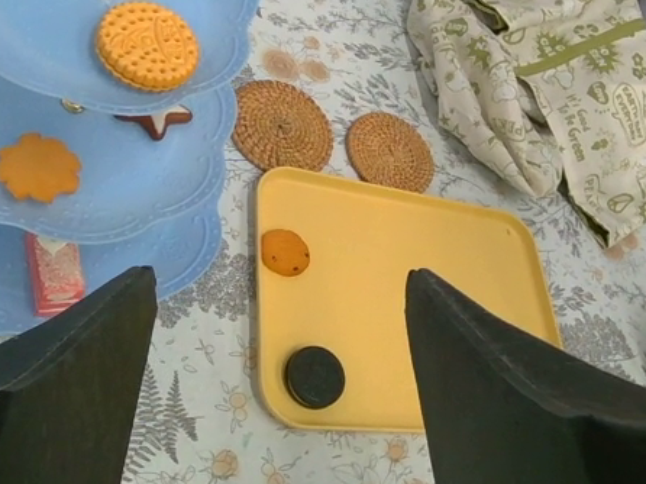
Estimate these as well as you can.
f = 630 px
To swap the places of the orange flower biscuit at <38, 167> and the round orange biscuit at <145, 36>, which way in the image must the orange flower biscuit at <38, 167> move, left or right?
right
If this picture were rotated 180 degrees, would the round orange biscuit at <145, 36> end up to the left or right of the orange flower biscuit at <38, 167>?
left
